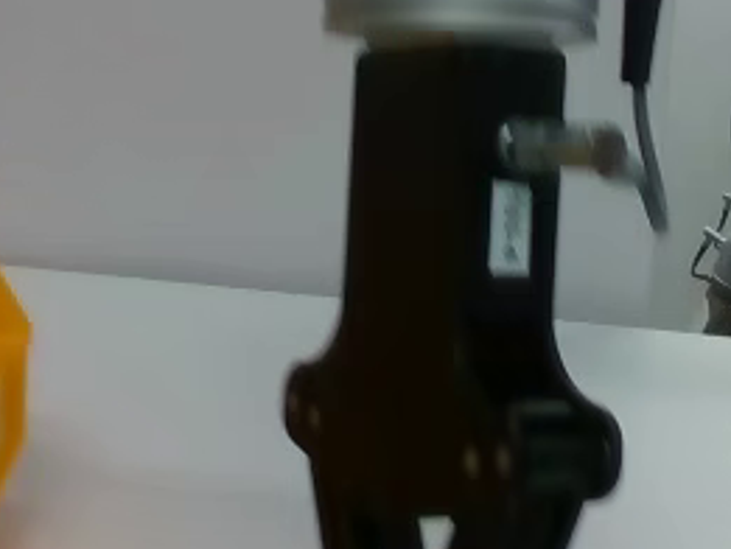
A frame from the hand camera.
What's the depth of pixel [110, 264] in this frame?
Roughly 85.1 centimetres.
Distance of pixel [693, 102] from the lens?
Roughly 253.2 centimetres.
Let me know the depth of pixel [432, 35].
Roughly 34.4 centimetres.
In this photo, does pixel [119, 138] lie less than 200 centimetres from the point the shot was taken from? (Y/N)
Y.
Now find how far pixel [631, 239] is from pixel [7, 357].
Roughly 37.5 centimetres.
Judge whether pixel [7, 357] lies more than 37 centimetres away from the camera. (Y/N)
Y.
